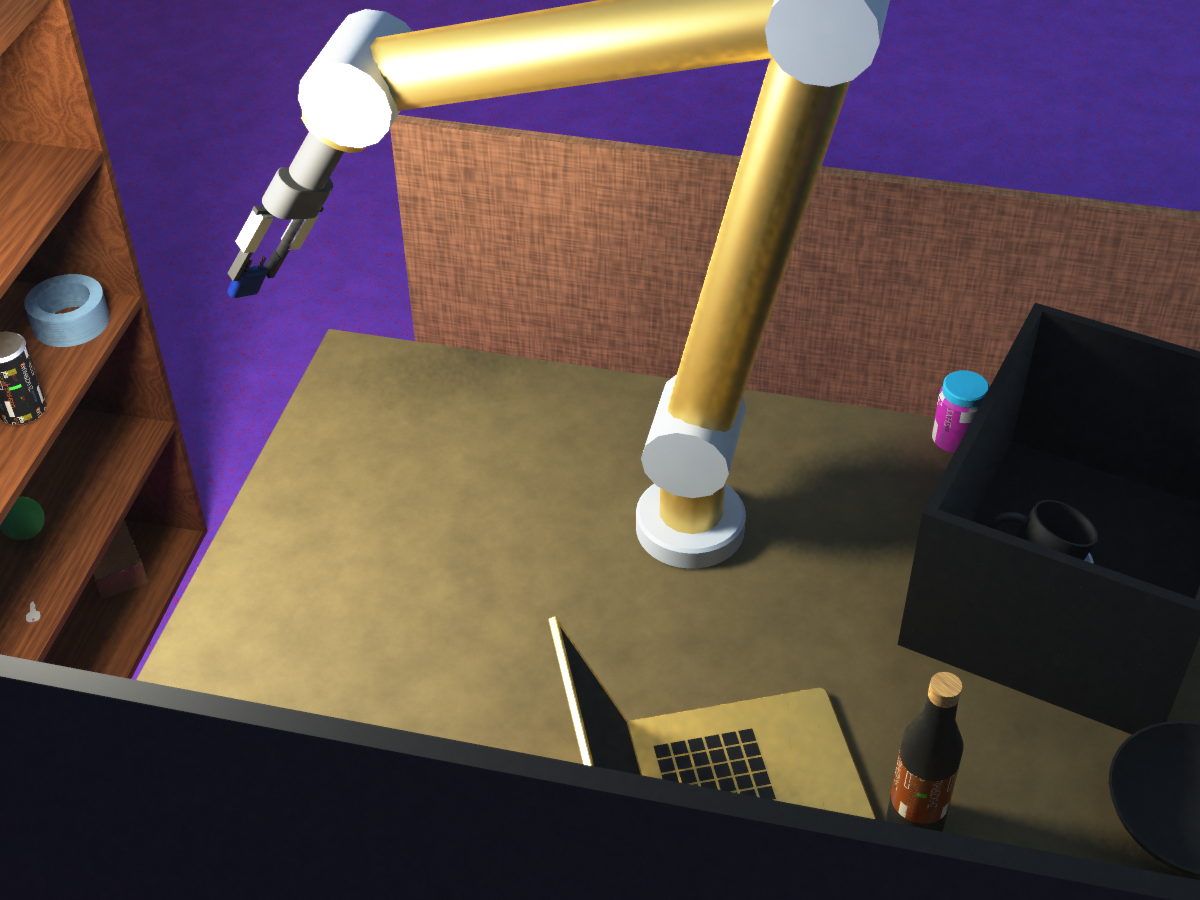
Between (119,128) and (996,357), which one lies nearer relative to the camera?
(996,357)

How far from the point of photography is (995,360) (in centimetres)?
248.0

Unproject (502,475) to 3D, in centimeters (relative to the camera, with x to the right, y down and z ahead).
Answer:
(-12.5, 3.3, 206.0)

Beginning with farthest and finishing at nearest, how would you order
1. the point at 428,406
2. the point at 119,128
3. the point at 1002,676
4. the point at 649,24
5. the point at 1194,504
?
the point at 119,128 > the point at 428,406 > the point at 1194,504 > the point at 1002,676 > the point at 649,24

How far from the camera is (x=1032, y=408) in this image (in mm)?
2042

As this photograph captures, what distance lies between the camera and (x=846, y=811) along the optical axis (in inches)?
66.14

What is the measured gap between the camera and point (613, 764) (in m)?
1.587

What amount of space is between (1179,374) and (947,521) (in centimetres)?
41.8

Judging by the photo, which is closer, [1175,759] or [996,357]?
[1175,759]

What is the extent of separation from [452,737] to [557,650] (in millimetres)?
244

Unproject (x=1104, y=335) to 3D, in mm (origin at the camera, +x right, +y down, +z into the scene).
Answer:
(604, -137, 1920)

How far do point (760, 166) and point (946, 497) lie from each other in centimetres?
42.9

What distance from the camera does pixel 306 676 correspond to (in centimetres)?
182.9

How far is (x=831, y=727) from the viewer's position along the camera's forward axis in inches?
69.18

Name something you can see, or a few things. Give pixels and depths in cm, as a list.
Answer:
- jar (957, 407): 202.5 cm

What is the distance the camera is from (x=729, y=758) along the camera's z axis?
5.669 feet

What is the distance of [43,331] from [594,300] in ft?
2.760

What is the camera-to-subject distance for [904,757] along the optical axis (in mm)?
1591
